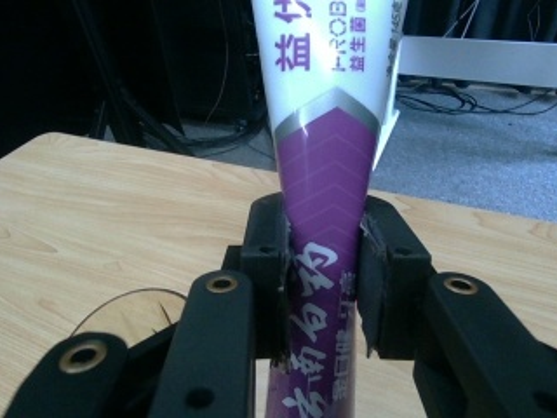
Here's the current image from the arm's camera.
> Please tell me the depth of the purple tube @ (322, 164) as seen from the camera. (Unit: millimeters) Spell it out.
Eighty-three millimetres.
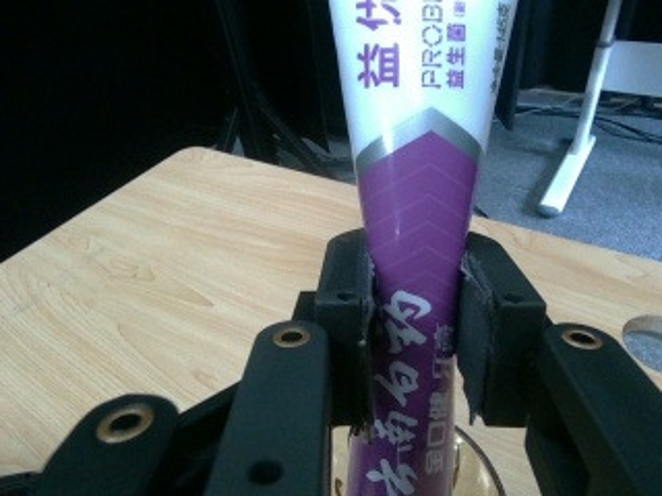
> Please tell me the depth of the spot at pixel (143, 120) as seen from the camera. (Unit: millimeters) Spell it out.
One thousand two hundred fifteen millimetres.
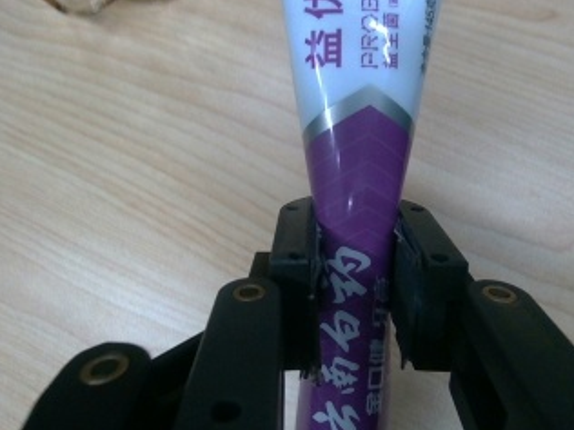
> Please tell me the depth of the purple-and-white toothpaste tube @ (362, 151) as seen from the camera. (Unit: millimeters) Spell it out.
Eighty-one millimetres.
